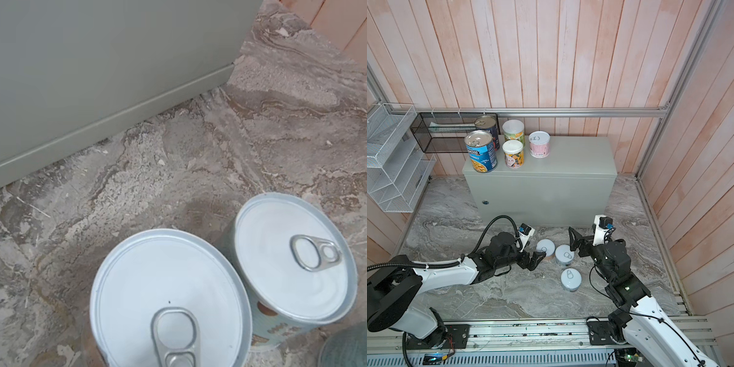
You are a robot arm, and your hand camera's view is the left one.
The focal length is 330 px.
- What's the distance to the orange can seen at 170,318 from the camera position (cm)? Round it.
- The depth is 14 centimetres.
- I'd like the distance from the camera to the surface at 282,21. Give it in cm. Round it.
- About 50 centimetres.
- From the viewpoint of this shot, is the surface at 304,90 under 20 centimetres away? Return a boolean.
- False
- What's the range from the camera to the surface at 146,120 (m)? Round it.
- Roughly 0.30 metres from the viewpoint.
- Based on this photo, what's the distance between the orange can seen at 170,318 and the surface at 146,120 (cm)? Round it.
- I get 19 centimetres.
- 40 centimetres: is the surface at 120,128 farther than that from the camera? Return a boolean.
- False
